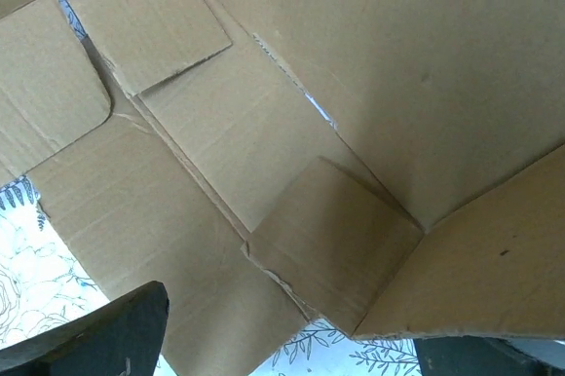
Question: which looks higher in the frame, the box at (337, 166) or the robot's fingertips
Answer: the box at (337, 166)

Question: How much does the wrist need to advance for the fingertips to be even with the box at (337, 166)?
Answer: 5.6 centimeters

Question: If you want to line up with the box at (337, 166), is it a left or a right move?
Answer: right

